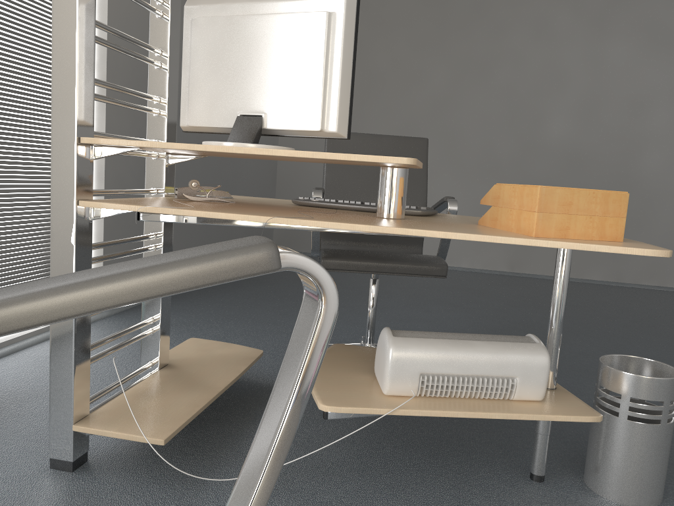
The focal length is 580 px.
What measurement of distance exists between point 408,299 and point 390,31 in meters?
2.91

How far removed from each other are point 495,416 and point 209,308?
2.35 m

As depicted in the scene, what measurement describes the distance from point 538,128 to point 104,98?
4753mm

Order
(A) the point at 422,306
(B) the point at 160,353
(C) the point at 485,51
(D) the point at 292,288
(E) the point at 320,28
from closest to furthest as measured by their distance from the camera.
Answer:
(E) the point at 320,28, (B) the point at 160,353, (A) the point at 422,306, (D) the point at 292,288, (C) the point at 485,51

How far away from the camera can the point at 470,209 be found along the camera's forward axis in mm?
5743

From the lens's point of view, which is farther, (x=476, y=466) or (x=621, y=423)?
(x=476, y=466)

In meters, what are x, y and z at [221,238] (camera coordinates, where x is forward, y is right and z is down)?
(4.74, -0.94, -0.11)

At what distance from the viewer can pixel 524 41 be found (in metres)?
5.47

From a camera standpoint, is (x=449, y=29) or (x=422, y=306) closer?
(x=422, y=306)

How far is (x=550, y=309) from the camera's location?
1.64 meters

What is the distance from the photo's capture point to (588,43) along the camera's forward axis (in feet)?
17.6

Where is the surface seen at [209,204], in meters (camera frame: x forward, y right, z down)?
(1.66, -0.36, -0.14)

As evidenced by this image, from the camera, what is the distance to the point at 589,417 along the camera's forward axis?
1.48m

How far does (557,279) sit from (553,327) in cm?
14

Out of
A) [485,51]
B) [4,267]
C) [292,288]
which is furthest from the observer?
[485,51]

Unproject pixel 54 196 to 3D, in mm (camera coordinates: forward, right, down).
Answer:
(1483, -716, -145)

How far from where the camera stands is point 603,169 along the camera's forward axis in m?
5.47

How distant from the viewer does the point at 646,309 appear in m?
4.46

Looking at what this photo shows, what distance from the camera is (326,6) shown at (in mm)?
1454

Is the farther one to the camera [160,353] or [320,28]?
[160,353]

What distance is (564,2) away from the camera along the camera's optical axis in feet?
17.6

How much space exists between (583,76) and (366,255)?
4.18 m

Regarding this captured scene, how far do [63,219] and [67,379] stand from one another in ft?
1.38
